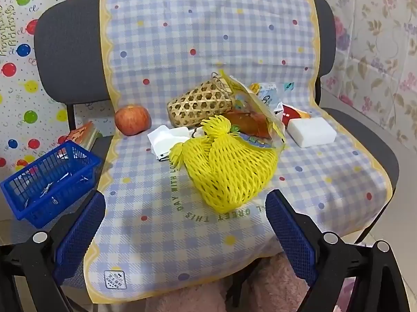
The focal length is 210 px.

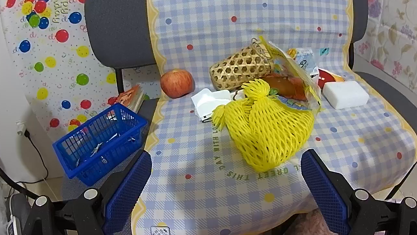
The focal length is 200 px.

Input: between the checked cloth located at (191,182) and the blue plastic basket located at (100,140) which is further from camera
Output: The blue plastic basket is further away.
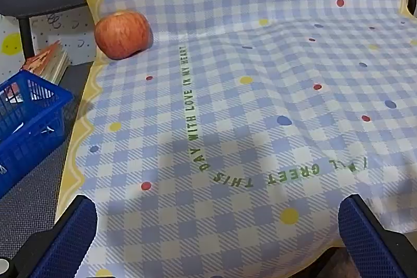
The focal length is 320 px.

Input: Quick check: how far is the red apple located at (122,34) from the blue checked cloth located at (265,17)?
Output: My estimate is 23.4 centimeters.
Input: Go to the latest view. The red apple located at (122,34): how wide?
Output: The red apple located at (122,34): about 8.1 centimeters.
